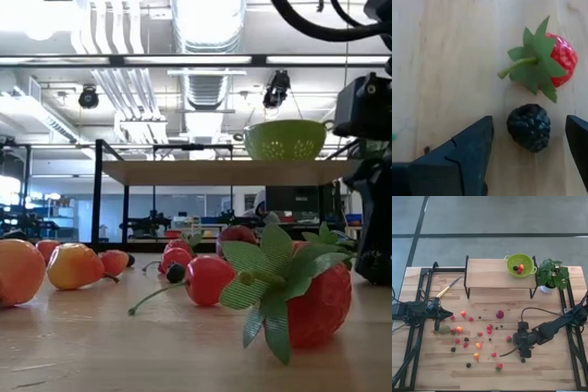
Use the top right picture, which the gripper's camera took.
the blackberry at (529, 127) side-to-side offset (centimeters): left 0.3
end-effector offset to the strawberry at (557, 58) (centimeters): right 1.0, up 4.2, back 0.7
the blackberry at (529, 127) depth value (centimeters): 9.5
